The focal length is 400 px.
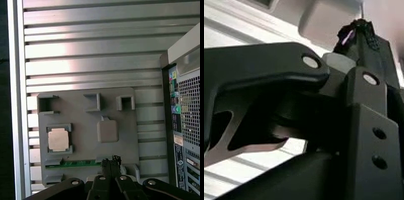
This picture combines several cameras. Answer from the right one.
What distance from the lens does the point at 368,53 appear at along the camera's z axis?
0.497ft

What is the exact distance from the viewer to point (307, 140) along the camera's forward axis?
11.8 cm

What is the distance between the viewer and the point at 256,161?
49.7cm

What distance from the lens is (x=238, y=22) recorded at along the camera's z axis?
387 mm

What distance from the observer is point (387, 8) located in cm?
35.8

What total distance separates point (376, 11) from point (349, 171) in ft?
0.993

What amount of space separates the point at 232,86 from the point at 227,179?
0.441 metres

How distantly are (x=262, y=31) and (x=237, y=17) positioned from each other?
27 millimetres

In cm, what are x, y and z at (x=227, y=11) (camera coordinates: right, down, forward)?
(-7.2, -8.4, 38.2)

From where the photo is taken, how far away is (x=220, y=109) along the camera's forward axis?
0.314 ft

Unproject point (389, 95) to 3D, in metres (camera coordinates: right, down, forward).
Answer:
(0.029, -0.002, 0.134)

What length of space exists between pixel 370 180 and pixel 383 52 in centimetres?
8.9

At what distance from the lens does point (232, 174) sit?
1.675 feet

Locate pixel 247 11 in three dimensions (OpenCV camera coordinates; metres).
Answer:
(-0.053, -0.084, 0.380)

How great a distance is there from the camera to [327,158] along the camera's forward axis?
0.091 meters

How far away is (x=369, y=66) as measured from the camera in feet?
0.474

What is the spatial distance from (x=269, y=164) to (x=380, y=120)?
409 mm

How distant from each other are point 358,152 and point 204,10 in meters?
0.330
